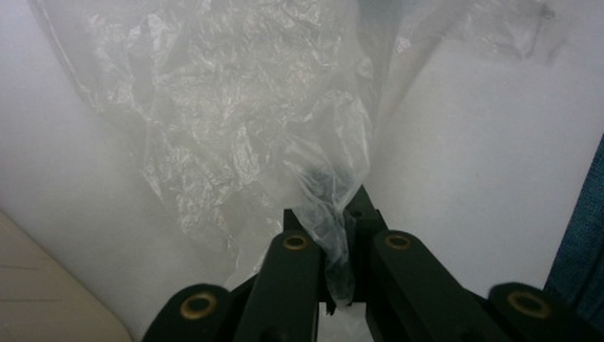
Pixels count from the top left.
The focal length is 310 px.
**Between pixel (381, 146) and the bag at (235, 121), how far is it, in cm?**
Straight line: 6.8 cm.

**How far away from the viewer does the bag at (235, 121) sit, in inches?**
The bag at (235, 121) sits about 5.7 in away.

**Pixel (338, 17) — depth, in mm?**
163 mm from the camera.

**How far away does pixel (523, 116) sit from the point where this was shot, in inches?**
Roughly 5.8 in from the viewpoint.

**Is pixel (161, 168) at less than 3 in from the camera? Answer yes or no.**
no

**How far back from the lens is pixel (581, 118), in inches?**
Pixel (581, 118) sits about 5.7 in away.

